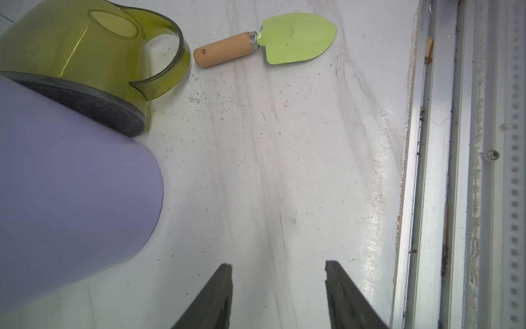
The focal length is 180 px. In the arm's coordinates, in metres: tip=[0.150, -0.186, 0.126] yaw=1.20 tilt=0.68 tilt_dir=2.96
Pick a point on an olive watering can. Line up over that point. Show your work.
Olive watering can: at (74, 53)
Going straight down, the gripper lands at: (287, 235)
Offset right in the image: about -0.196 m
Offset up in the image: about 0.167 m
Image right, in the arm's axes = (cos(yaw), sin(yaw)) = (cos(1.20), sin(1.20)) = (0.362, 0.932)
Image up, in the arm's axes = (-sin(yaw), cos(yaw)) = (-0.932, 0.362)
Move = offset right * image right + offset up * image up = -0.196 * (0.362, 0.932) + 0.167 * (-0.932, 0.362) = (-0.227, -0.122) m
New position = tip + move = (0.150, -0.186) + (-0.227, -0.122) = (-0.077, -0.308) m
Distance to move = sqrt((-0.227)^2 + (-0.122)^2) = 0.258 m
Lined up already (within 0.02 m)? 0.258 >= 0.02, so no
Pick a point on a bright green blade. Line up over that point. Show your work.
Bright green blade: at (296, 36)
Going straight down, the gripper lands at: (287, 235)
Offset right in the image: about 0.018 m
Offset up in the image: about 0.226 m
Image right, in the arm's axes = (cos(yaw), sin(yaw)) = (cos(1.20), sin(1.20)) = (0.362, 0.932)
Image up, in the arm's axes = (-sin(yaw), cos(yaw)) = (-0.932, 0.362)
Move = offset right * image right + offset up * image up = 0.018 * (0.362, 0.932) + 0.226 * (-0.932, 0.362) = (-0.204, 0.099) m
New position = tip + move = (0.150, -0.186) + (-0.204, 0.099) = (-0.054, -0.087) m
Distance to move = sqrt((-0.204)^2 + 0.099^2) = 0.227 m
Lined up already (within 0.02 m)? 0.227 >= 0.02, so no
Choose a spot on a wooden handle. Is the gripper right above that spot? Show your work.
Wooden handle: at (233, 47)
Going straight down, the gripper lands at: (287, 235)
Offset right in the image: about -0.062 m
Offset up in the image: about 0.214 m
Image right, in the arm's axes = (cos(yaw), sin(yaw)) = (cos(1.20), sin(1.20)) = (0.362, 0.932)
Image up, in the arm's axes = (-sin(yaw), cos(yaw)) = (-0.932, 0.362)
Move = offset right * image right + offset up * image up = -0.062 * (0.362, 0.932) + 0.214 * (-0.932, 0.362) = (-0.222, 0.020) m
New position = tip + move = (0.150, -0.186) + (-0.222, 0.020) = (-0.072, -0.166) m
Distance to move = sqrt((-0.222)^2 + 0.020^2) = 0.223 m
Lined up (within 0.02 m)? 0.223 >= 0.02, so no
